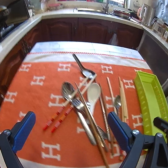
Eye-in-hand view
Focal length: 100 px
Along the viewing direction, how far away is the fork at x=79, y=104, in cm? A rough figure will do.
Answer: 26
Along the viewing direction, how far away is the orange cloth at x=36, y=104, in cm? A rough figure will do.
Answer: 26
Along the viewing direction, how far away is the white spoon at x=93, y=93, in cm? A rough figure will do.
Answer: 29
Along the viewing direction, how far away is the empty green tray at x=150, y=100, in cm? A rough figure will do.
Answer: 31
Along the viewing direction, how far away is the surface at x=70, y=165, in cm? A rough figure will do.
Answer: 17
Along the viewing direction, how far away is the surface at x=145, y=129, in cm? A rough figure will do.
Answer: 23
